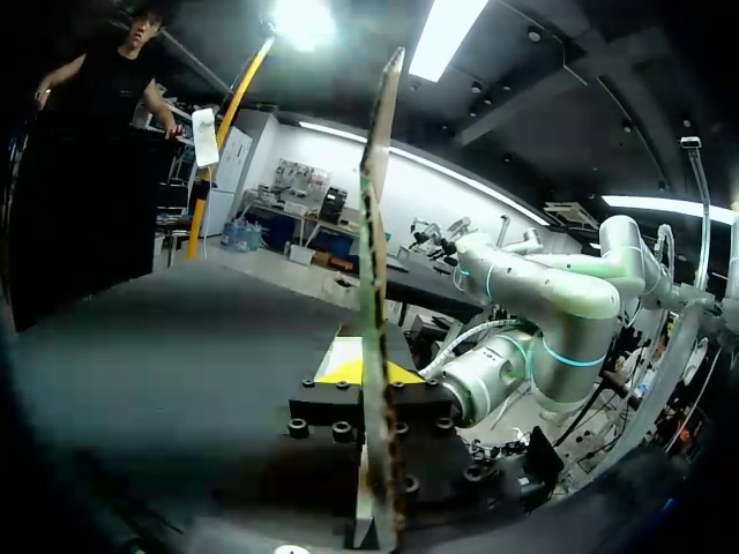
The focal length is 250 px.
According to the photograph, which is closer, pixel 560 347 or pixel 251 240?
pixel 560 347

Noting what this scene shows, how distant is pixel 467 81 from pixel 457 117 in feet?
3.506

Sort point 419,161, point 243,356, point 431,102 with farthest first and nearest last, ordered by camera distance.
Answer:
point 419,161, point 431,102, point 243,356

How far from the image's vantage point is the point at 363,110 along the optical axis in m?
3.938

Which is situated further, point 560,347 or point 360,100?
point 360,100

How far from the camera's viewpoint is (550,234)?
4995 millimetres

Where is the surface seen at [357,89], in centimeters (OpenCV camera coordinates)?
(-24.2, -309.4, 330.7)

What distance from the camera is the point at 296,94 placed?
366.4 cm

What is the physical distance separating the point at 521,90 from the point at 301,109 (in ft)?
12.635

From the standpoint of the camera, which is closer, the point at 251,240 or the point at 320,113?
the point at 251,240

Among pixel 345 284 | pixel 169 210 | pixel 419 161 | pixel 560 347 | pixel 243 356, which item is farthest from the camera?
pixel 419 161

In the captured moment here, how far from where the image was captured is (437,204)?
15.496 feet

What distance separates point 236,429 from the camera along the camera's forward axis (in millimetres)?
204

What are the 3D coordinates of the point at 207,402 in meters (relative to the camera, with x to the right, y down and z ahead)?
(-0.204, 0.163, 0.219)

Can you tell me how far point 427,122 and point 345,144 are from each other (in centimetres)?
167.7

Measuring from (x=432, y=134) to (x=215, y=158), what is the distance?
4427 millimetres

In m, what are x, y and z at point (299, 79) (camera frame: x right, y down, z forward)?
(-1.249, -3.340, 3.127)

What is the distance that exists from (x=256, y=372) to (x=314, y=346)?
14.9 cm

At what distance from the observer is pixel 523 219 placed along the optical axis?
16.112 ft

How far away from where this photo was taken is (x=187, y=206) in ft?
4.746

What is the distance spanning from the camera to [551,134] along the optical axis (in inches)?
98.15

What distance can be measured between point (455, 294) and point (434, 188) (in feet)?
12.296

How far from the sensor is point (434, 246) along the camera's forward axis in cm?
215.0
